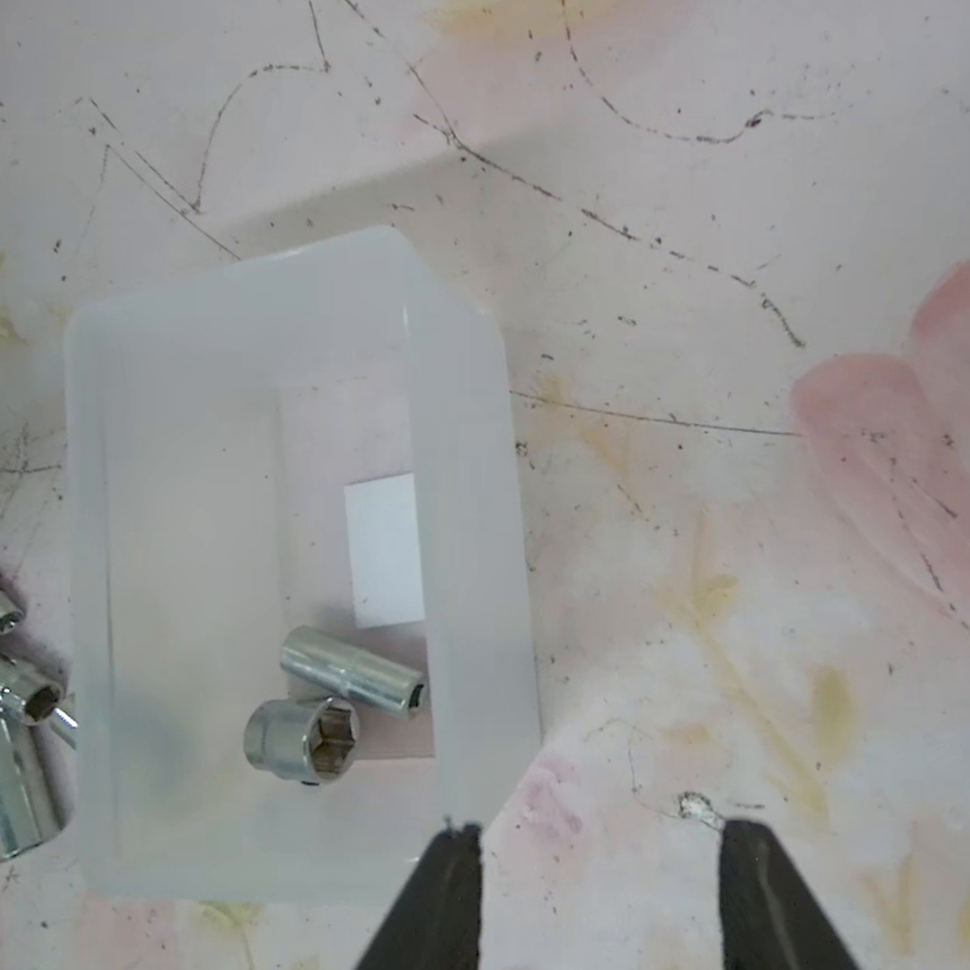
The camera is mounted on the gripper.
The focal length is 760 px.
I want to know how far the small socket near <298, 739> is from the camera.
I'd say 232 mm.
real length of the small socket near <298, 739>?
About 34 mm, I think.
